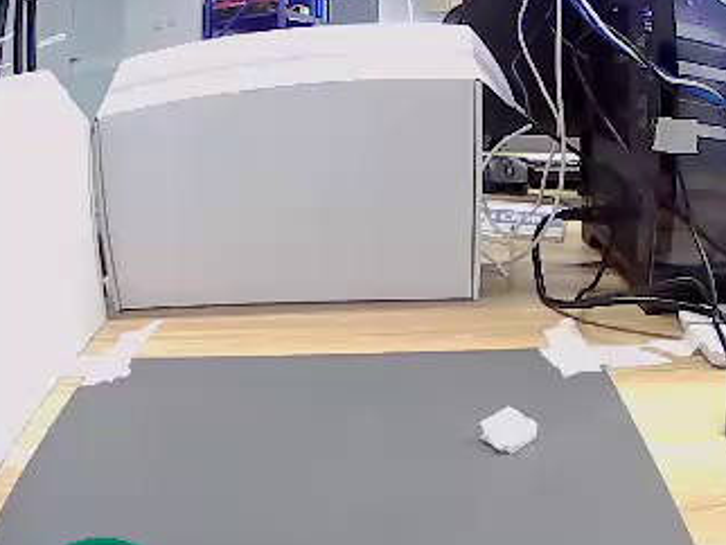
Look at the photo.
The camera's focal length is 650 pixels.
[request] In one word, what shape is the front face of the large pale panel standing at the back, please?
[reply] Rectangular
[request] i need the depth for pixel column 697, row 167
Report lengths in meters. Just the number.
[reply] 0.461
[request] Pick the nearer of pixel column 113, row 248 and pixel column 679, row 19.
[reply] pixel column 679, row 19
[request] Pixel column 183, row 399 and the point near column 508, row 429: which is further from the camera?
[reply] pixel column 183, row 399
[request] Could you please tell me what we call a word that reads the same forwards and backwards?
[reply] A palindrome
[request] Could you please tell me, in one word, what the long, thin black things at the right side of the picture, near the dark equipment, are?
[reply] Cables
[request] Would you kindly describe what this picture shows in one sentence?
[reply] A small white object rests on a dark grey mat taped to a wooden surface, with white panels behind and to the left and dark equipment with cables on the right.
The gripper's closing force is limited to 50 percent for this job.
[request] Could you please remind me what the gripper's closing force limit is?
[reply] The closing force is limited to 50 percent.
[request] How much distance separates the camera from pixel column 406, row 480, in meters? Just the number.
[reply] 0.328
